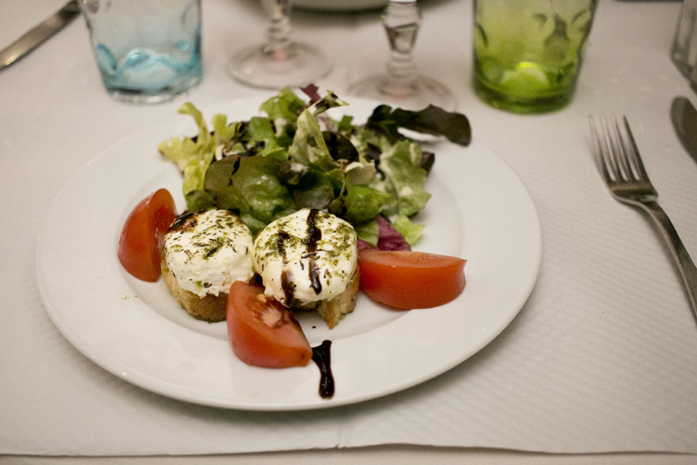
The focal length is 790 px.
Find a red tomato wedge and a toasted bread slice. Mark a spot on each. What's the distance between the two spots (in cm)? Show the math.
Red tomato wedge: pixel (410, 278), depth ≈ 40.1 cm
Toasted bread slice: pixel (194, 302), depth ≈ 41.0 cm
Gap in the image plane ≈ 11.2 cm
Depth gap = 41.0 - 40.1 = 0.9 cm
Total distance = sqrt(gap in the image plane^2 + depth gap^2) = sqrt(11.2^2 + 0.9^2) = 11.2 cm
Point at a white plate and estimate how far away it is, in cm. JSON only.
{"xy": [360, 338], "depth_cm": 38.3}
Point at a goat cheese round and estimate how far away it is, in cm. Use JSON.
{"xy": [305, 257], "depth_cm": 40.4}
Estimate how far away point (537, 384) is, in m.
0.385
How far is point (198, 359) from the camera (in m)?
0.371
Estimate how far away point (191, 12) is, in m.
0.600
